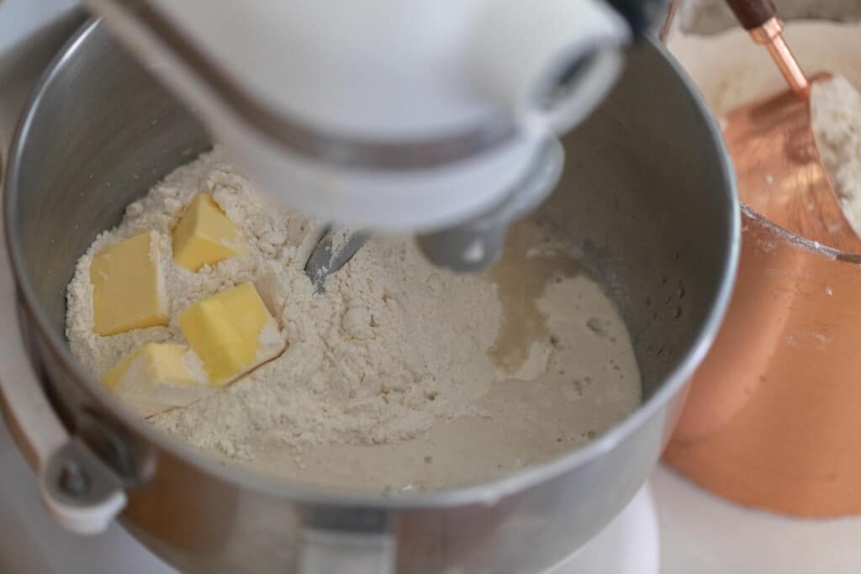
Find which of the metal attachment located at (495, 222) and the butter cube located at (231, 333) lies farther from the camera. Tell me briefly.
The butter cube, by depth.

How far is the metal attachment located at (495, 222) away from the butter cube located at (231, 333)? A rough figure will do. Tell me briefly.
My estimate is 15 centimetres.

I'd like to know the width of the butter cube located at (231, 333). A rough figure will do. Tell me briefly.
My estimate is 3 centimetres.

